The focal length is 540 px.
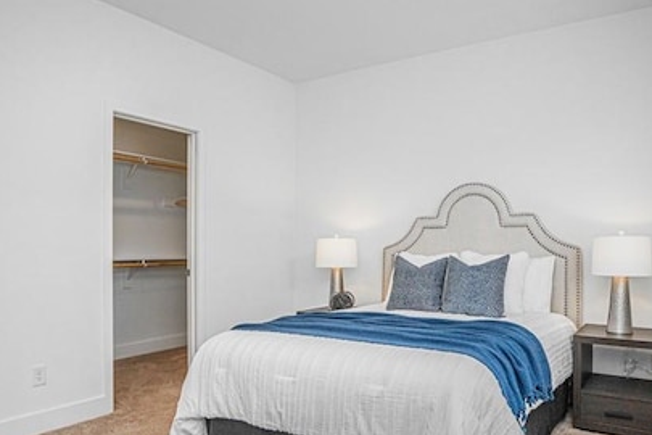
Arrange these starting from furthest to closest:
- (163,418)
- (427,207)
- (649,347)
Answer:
(427,207), (163,418), (649,347)

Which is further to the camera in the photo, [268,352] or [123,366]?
[123,366]

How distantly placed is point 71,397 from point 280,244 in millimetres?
2275

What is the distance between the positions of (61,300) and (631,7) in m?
4.14

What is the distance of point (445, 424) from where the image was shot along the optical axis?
1833 millimetres

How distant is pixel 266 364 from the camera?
2.34 metres

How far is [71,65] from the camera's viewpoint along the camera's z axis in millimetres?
3575

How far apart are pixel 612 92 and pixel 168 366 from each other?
170 inches

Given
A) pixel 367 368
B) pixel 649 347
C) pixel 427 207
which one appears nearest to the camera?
pixel 367 368

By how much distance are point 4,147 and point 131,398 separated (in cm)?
190

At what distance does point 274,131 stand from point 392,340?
3236 millimetres

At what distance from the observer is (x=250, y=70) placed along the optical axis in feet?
16.2

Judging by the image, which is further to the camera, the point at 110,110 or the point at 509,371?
the point at 110,110

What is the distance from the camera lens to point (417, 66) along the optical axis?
4.61 m

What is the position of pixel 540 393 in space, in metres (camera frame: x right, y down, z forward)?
(1.03, 0.84, 2.49)

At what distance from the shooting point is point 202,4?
3766mm

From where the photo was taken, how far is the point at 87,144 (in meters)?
3.62

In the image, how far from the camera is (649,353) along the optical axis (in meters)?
3.37

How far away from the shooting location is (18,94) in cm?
329

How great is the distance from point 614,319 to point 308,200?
116 inches

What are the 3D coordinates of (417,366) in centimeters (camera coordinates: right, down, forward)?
(35, 57, 201)

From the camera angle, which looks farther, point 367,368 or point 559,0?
point 559,0

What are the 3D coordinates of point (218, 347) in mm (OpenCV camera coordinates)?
(-505, 615, 2556)
